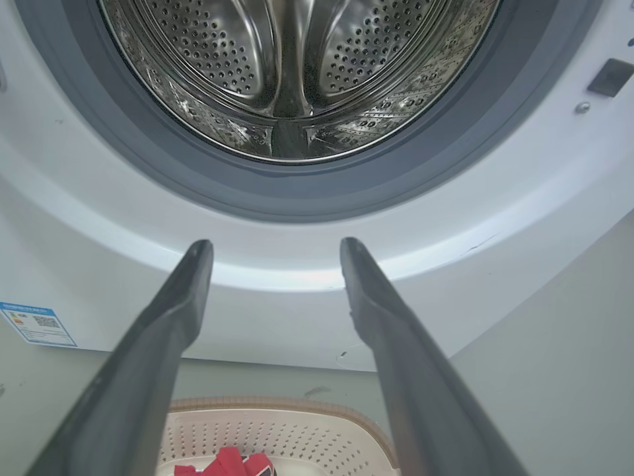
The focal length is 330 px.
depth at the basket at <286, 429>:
37 centimetres.
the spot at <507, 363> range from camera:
63 centimetres.
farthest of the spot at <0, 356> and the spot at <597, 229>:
The spot at <0, 356>.
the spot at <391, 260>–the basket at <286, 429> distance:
22 centimetres.
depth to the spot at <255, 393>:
47 centimetres.
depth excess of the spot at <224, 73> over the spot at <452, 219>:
24 centimetres.
